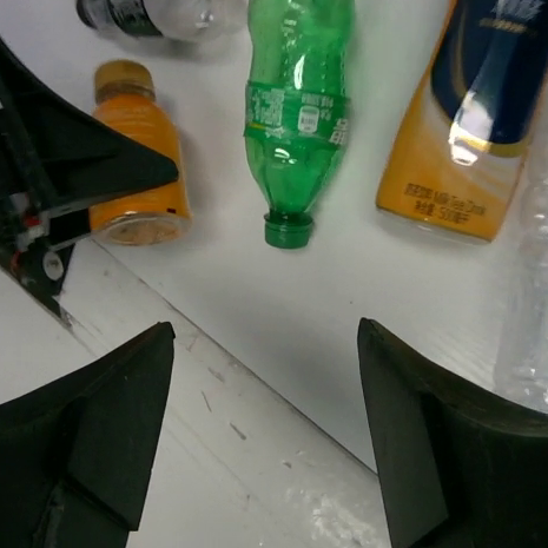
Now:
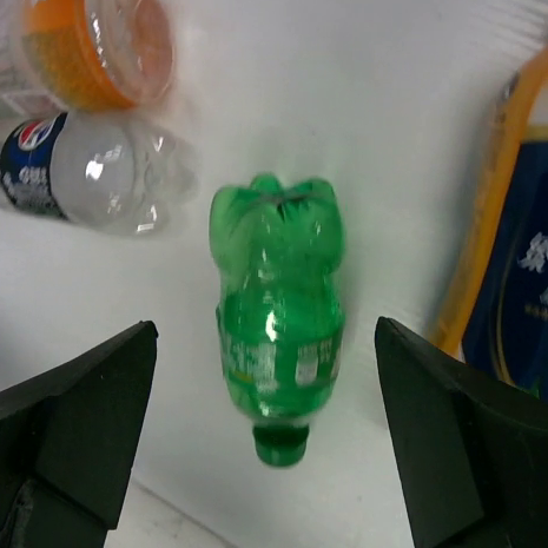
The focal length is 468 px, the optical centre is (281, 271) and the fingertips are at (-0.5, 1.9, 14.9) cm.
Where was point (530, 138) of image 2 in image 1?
out of view
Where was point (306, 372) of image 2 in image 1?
[308, 123]
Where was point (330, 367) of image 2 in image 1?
[330, 130]
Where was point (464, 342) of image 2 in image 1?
[433, 72]
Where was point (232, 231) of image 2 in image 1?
out of view
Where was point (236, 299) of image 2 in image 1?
[260, 54]
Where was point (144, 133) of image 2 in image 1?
out of view
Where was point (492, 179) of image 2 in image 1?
out of view
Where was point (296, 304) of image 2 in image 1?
[306, 58]
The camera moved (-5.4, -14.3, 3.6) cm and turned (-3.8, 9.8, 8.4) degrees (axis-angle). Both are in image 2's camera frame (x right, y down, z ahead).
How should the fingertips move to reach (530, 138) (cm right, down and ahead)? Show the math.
In image 1: out of view, so can't triangulate
Depth by eye: about 15.5 cm
Right of the camera: about 8.4 cm
Down from the camera: about -4.5 cm
Offset = (right, down, depth) - fingertips = (8.4, -4.5, 15.5) - (-0.5, 1.9, 14.9) = (8.9, -6.4, 0.6) cm
Is that point where the fingertips would close? no
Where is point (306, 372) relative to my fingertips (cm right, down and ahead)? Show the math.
In image 1: (308, 123)
Lens distortion: small
Without the rotation = (308, 123) rotated by (3.8, -9.8, -8.4) degrees = (203, 90)
Parallax in y = 90 - 372 = -282 px
Pixels from centre = 90 - 271 = -181 px
Depth = (focal length * move down - pixels from centre * move ahead) / parallax = (468 * (-14.3) - (-181) * 3.6) / (-282) = (-6692.4 - (-651.6)) / (-282) = -6040.8 / (-282) = 21.4 cm
Right of the camera = (x - centre x) * depth / focal length = (306 - 281) * 21.4 / 468 = 1.1 cm
Down from the camera = (y - centre y) * depth / focal length = (372 - 271) * 21.4 / 468 = 4.6 cm
Offset = (right, down, depth) - fingertips = (1.1, 4.6, 21.4) - (-0.5, 1.9, 14.9) = (1.6, 2.7, 6.5) cm
Is that point where the fingertips would close? no
